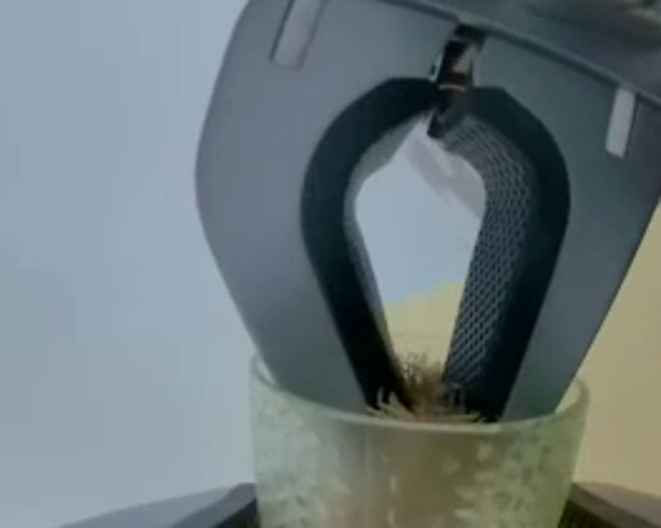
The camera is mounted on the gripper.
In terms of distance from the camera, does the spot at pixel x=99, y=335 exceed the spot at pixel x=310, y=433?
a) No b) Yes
b) Yes
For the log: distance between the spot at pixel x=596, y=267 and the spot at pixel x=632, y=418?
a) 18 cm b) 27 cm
b) 27 cm
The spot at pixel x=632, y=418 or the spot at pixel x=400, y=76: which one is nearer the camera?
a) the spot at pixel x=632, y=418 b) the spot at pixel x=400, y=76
b) the spot at pixel x=400, y=76
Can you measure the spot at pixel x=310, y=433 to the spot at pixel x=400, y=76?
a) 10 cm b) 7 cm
b) 7 cm
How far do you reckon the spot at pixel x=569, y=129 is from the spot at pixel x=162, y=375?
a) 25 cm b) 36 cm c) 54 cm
c) 54 cm
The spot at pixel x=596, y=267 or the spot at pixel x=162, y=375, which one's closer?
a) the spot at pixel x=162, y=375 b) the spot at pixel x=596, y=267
b) the spot at pixel x=596, y=267
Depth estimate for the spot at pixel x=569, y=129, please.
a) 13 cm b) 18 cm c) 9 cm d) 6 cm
d) 6 cm
